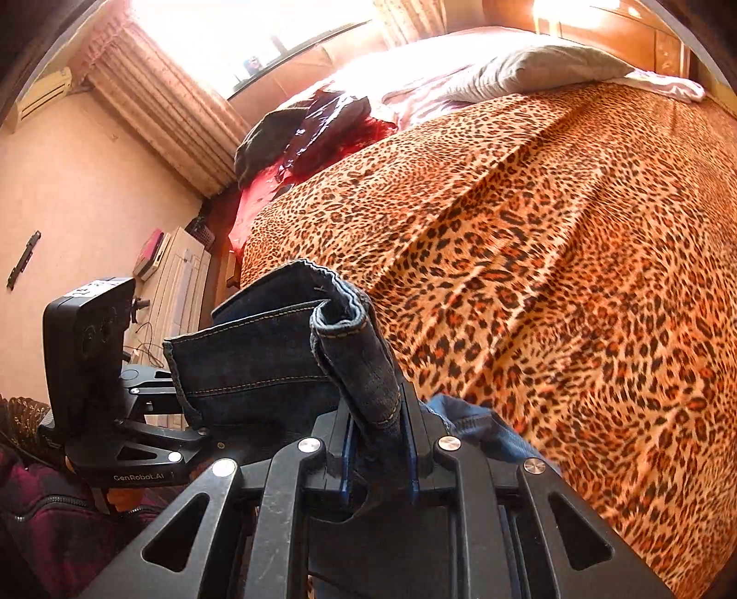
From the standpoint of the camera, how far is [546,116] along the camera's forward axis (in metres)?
0.342

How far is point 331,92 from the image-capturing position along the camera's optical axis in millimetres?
796

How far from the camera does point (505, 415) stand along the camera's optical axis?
0.695 ft

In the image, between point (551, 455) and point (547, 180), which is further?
point (547, 180)

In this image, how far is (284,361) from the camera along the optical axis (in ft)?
0.432

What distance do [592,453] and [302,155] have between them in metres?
0.998

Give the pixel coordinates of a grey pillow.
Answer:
[553, 69]

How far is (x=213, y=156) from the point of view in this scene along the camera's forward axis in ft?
6.786

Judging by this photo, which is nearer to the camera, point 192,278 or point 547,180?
point 547,180

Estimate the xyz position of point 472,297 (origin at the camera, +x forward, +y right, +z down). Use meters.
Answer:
(0.271, 0.097, -0.019)

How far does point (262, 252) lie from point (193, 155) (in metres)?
2.578

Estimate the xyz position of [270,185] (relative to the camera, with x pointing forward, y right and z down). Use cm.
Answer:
(94.9, -40.1, -49.8)

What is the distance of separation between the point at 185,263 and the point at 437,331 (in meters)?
1.877

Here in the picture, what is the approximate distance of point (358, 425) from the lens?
0.301 ft

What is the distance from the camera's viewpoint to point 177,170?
6.799 feet

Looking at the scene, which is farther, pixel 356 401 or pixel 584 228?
pixel 584 228

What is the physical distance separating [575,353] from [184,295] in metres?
1.874

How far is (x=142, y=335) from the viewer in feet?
3.773

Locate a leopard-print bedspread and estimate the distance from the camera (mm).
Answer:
(553, 277), 243 mm

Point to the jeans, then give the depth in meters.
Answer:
(258, 364), 0.132 meters
